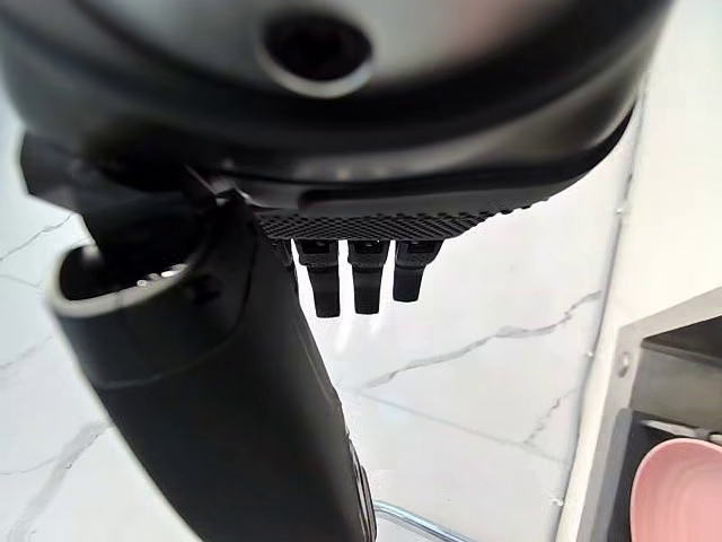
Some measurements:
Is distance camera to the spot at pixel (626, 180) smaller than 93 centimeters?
yes
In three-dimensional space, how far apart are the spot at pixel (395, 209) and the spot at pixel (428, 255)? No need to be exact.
Straight-line distance, the spot at pixel (395, 209) to the spot at pixel (428, 255): 7 centimeters.
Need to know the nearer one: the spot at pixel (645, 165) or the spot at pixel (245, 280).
Comparing the spot at pixel (645, 165) and the spot at pixel (245, 280), the smaller distance from the camera belongs to the spot at pixel (245, 280).
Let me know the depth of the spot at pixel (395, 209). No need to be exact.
The spot at pixel (395, 209) lies at roughly 8 centimeters from the camera.
